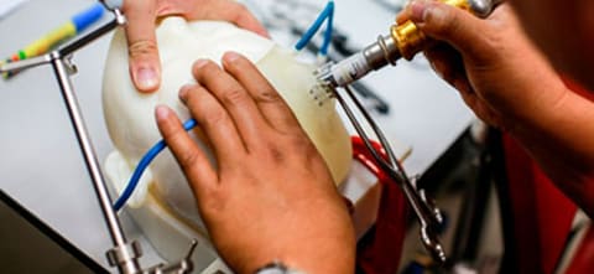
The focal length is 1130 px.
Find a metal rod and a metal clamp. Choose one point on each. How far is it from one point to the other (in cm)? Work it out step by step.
Metal rod: at (88, 149), depth ~ 85.7 cm
Metal clamp: at (395, 174), depth ~ 99.5 cm
Gap across the image ~ 24.7 cm
Depth gap = 99.5 - 85.7 = 13.8 cm
Total distance = sqrt(gap across the image**2 + depth gap**2) = sqrt(24.7**2 + 13.8**2) = 28.3 cm
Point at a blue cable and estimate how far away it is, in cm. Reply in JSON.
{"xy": [144, 166], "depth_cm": 92.1}
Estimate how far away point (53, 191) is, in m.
1.068
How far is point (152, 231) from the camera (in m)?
1.017
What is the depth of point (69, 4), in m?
1.239
